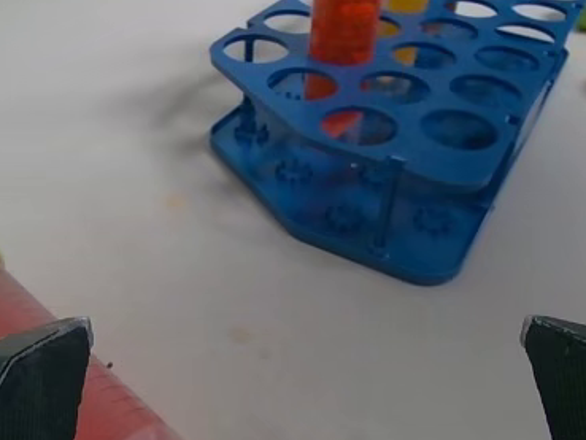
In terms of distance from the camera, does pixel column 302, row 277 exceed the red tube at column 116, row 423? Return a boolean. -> True
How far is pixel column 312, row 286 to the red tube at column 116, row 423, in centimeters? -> 10 cm.
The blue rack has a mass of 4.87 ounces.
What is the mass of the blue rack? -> The blue rack has a mass of 4.87 ounces.
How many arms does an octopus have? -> Eight arms
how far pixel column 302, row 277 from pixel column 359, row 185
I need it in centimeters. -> 6 cm.
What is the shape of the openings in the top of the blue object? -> The openings are round.
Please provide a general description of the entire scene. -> A blue rack with round openings stands on a pale surface, holding a reddish-orange tube and a yellow item. A red object extends across the lower left corner, and dark gripper fingertips are visible at the left and right edges.
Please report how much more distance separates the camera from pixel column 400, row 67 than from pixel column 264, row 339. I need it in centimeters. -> 7 cm.
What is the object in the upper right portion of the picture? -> A blue test tube rack
